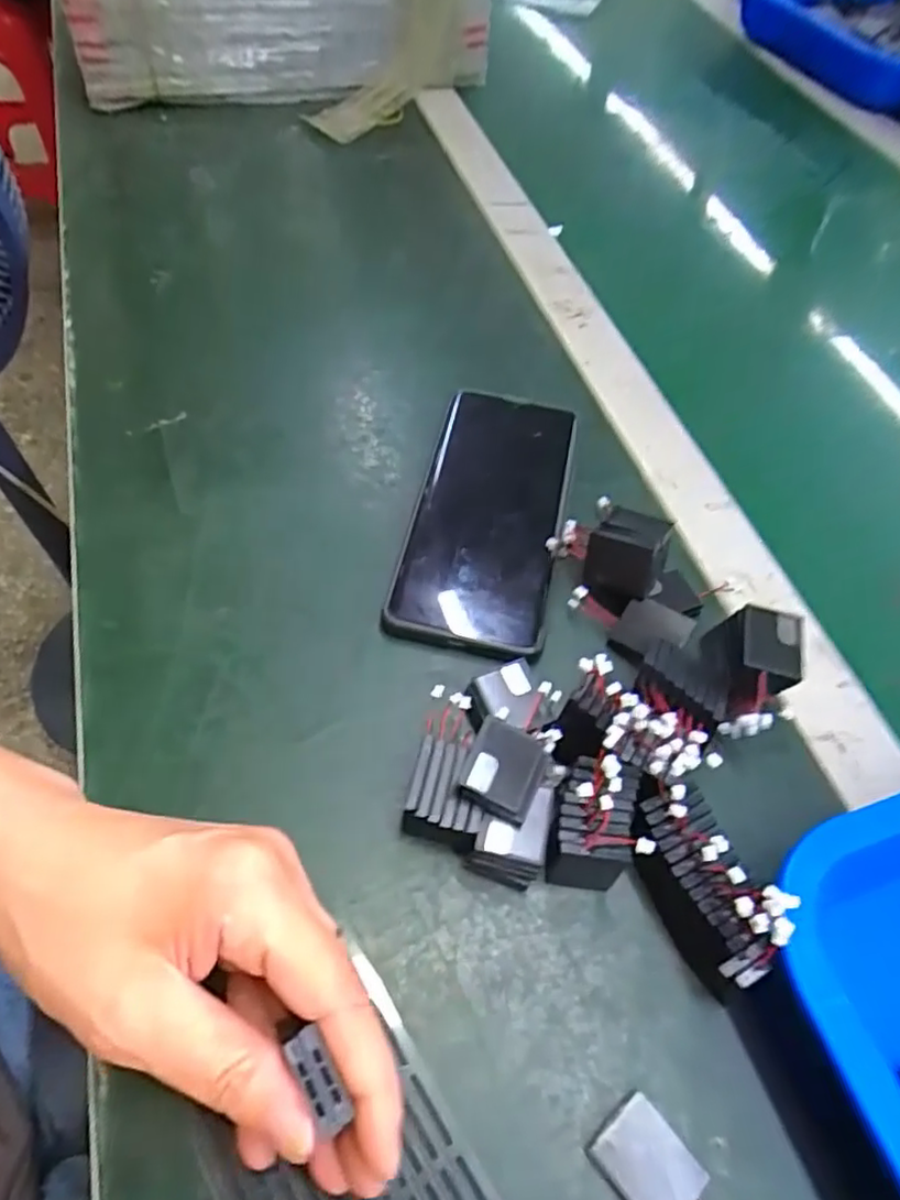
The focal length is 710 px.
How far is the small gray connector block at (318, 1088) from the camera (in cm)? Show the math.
Opposite edges: (296, 1032), (342, 1131)
Actual span across the view: about 2.9 cm
Span in pixels = sqrt((342 - 296)^2 + (1131 - 1032)^2) = 109 px
Depth = focal length * actual span / span in pixels = 710 * 2.9 / 109 = 18.9 cm
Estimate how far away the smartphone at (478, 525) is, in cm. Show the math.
Opposite edges: (507, 397), (455, 647)
Actual span across the view: about 13.2 cm
Span in pixels = sqrt((507 - 455)^2 + (647 - 397)^2) = 255 px
Depth = focal length * actual span / span in pixels = 710 * 13.2 / 255 = 36.8 cm
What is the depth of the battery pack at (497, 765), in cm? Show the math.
Opposite edges: (521, 730), (485, 812)
Actual span across the view: about 3.4 cm
Span in pixels = sqrt((521 - 485)^2 + (812 - 730)^2) = 90 px
Depth = focal length * actual span / span in pixels = 710 * 3.4 / 90 = 26.8 cm
